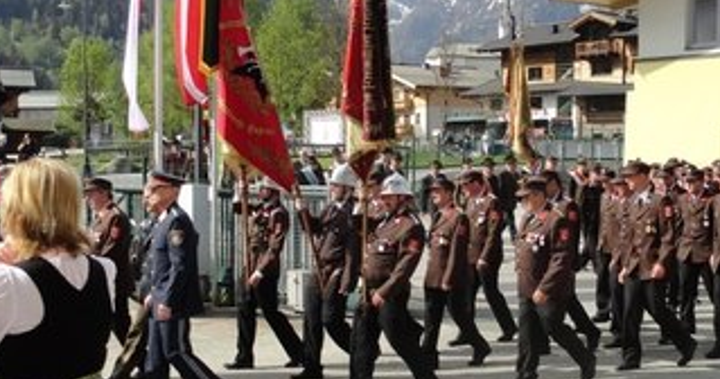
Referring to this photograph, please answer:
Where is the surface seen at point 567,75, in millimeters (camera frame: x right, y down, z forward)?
(12067, -6613, 70180)

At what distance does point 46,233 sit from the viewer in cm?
423

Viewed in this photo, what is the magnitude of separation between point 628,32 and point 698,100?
39906mm

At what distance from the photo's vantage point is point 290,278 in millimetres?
14891

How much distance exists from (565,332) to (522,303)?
438 mm

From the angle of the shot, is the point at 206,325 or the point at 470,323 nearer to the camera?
the point at 470,323

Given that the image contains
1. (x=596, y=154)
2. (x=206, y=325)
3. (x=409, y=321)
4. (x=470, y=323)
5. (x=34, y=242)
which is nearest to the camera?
(x=34, y=242)

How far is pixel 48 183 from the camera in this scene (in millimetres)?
4305

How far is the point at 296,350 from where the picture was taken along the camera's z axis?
36.8ft

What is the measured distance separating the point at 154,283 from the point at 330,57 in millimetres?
69113

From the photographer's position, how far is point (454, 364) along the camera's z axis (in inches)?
466

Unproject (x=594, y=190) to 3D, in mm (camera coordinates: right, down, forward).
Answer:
(3440, 20, 17751)

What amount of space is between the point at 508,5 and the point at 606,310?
57157 millimetres

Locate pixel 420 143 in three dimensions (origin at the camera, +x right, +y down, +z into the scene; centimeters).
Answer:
(280, -212, 5593)

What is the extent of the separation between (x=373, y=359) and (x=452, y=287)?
5.09 feet

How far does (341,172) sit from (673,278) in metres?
4.49

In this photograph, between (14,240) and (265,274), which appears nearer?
(14,240)

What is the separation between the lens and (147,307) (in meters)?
9.16

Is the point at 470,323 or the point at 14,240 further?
the point at 470,323

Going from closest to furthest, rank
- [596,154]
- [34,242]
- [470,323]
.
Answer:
[34,242] → [470,323] → [596,154]

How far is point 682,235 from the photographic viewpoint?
1305 centimetres

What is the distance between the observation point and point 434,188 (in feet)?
41.4

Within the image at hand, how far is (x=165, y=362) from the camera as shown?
29.4 ft
